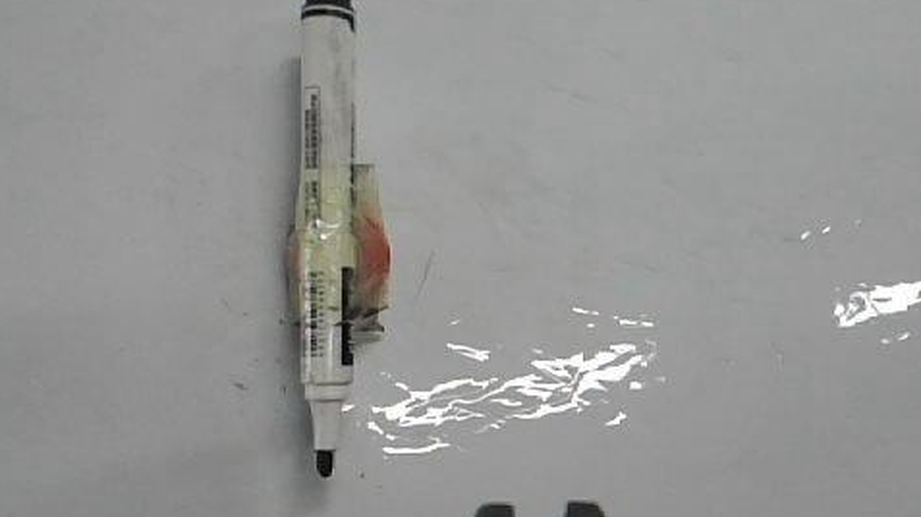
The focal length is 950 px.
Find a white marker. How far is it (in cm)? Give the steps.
Position in the image: (327, 224)
Endpoints: (289, 234), (384, 231)
Size in the image = √((384 - 289)² + (234 - 231)²) = 95 px
Actual size ≈ 2.7 cm
Depth = focal length · actual size / size in the image = 950 · 2.7 / 95 = 27.0 cm
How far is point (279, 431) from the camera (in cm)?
28.2
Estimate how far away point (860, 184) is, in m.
0.333
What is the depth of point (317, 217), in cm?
26.6
